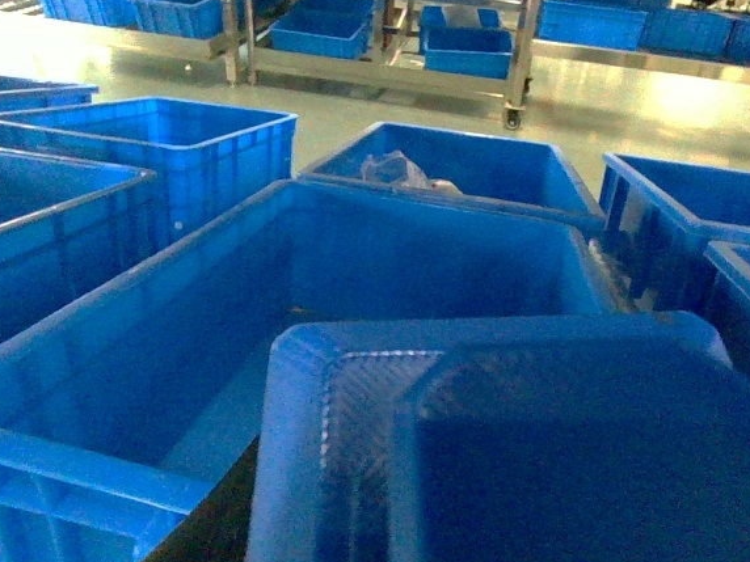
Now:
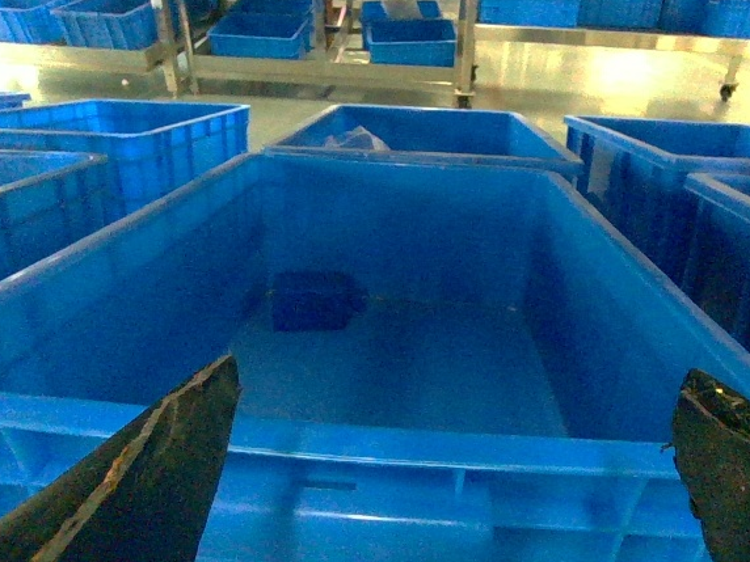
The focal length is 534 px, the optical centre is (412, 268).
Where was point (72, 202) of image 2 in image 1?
[121, 216]
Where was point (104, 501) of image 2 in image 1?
on the gripper
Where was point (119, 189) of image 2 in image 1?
[166, 197]
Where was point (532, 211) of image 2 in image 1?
[548, 263]
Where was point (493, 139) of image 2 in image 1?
[528, 174]
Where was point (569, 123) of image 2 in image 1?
[608, 162]
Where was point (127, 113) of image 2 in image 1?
[183, 112]
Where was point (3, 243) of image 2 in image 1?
[57, 254]
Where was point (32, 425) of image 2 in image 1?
[52, 478]
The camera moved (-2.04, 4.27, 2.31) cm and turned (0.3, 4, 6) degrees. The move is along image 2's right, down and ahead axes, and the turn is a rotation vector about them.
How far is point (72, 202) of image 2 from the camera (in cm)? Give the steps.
In image 1: (121, 216)
Lens distortion: small
Without the rotation = (121, 216) rotated by (-0.3, -4, -6) degrees = (67, 251)
Disparity in y = 251 - 202 = 49 px
Pixels from centre = 251 - 268 = -17 px
Depth = (focal length * move down - pixels from centre * move ahead) / disparity = (534 * 4.27 - (-17) * 2.31) / 49 = (2280.18 - (-39.27)) / 49 = 2319.45 / 49 = 47.3 cm
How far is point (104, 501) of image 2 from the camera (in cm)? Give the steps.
In image 1: it moves with the camera, so can't triangulate
Estimated depth ~ 6.7 cm
